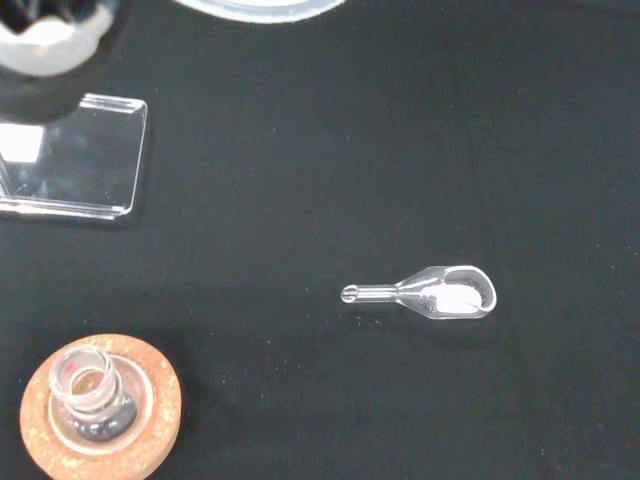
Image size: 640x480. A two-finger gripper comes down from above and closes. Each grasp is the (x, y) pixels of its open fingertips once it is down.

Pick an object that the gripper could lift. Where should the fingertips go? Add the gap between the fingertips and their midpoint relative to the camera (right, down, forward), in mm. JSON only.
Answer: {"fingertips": [[448, 350], [449, 244]], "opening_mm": 84, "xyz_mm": [88, 38, 429]}

